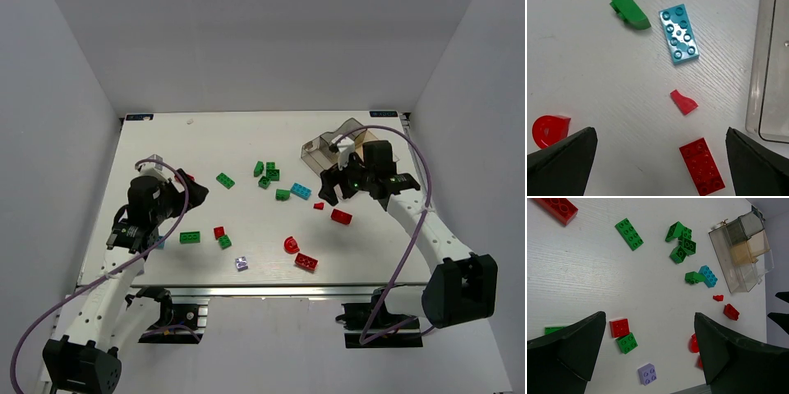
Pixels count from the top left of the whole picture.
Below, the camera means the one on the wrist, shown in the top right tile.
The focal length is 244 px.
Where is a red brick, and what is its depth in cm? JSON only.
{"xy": [702, 167], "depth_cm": 28.1}
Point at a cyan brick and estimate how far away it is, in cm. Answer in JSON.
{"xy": [679, 33], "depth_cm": 28.1}
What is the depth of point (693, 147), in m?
0.28
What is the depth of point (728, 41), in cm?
29.7
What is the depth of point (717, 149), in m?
0.30
